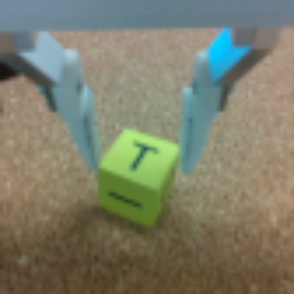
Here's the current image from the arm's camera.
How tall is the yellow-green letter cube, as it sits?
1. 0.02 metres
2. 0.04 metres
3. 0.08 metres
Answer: 2.
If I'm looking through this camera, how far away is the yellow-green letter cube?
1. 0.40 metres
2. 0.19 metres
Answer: 2.
